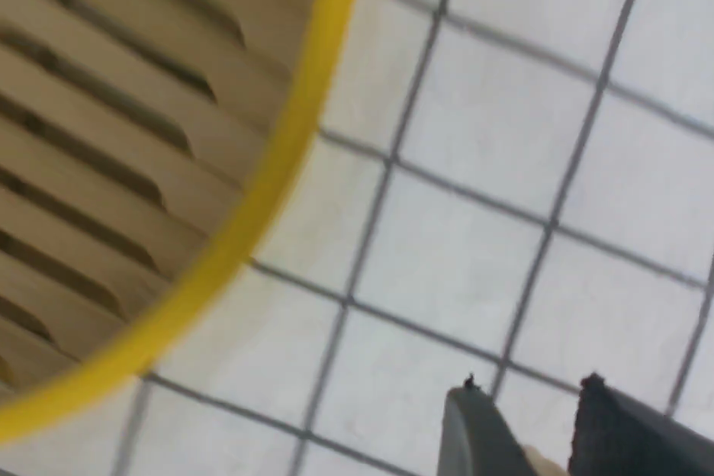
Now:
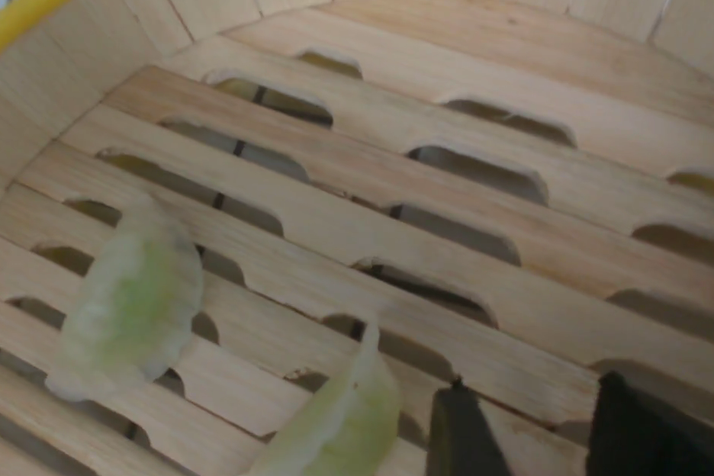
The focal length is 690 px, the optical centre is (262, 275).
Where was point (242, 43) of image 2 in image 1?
out of view
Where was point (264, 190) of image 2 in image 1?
out of view
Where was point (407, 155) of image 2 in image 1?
out of view
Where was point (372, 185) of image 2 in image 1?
out of view
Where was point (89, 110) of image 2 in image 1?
out of view
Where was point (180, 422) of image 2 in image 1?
out of view
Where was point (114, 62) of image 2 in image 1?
out of view
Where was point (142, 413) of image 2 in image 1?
out of view
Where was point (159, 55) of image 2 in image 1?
out of view
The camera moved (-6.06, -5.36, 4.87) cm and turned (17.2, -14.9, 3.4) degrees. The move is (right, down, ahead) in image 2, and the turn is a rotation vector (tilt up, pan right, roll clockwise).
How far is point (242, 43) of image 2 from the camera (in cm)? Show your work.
Match in image 1: out of view, so can't triangulate
Depth ≈ 17.4 cm
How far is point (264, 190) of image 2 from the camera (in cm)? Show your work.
Match in image 1: out of view, so can't triangulate
Depth ≈ 16.1 cm
